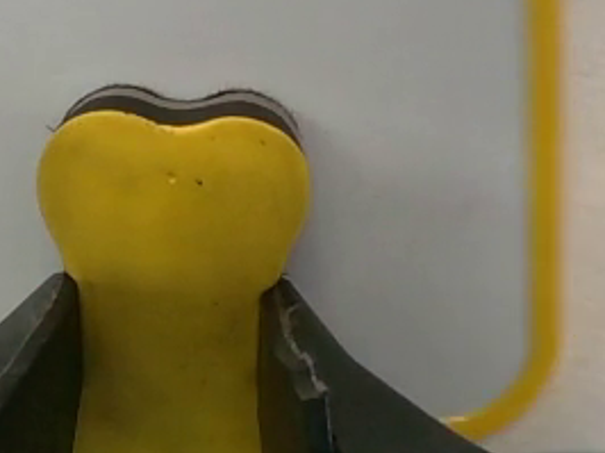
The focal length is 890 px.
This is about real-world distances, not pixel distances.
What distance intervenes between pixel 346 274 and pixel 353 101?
3.7 centimetres

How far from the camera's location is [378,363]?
0.183 meters

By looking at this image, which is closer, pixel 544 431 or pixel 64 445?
pixel 64 445

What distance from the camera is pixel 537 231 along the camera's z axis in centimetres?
17.8

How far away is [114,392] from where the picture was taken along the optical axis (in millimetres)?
142

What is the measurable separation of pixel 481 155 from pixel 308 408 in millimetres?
101

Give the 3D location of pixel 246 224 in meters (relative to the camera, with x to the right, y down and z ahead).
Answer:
(-0.008, 0.000, 0.131)

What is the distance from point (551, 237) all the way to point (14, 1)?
0.455 ft

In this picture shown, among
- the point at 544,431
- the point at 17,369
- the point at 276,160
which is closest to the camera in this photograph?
the point at 17,369

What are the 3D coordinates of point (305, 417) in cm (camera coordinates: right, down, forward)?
(0.0, 1.9, 9.2)

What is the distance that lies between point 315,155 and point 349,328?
37 mm

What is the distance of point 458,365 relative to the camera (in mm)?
179

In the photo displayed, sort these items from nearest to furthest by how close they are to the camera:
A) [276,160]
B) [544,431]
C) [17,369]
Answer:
1. [17,369]
2. [276,160]
3. [544,431]

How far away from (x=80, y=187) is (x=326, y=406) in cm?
5.4

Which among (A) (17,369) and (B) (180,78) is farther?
(B) (180,78)

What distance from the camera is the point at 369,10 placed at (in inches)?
7.53

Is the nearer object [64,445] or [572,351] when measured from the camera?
[64,445]

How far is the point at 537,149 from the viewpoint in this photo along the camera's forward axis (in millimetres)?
180

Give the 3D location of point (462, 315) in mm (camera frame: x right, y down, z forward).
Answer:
(31, 17, 180)

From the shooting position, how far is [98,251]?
131mm

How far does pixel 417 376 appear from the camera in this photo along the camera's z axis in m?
0.181

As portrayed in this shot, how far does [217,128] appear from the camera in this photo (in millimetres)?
126

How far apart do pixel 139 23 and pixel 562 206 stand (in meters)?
0.102
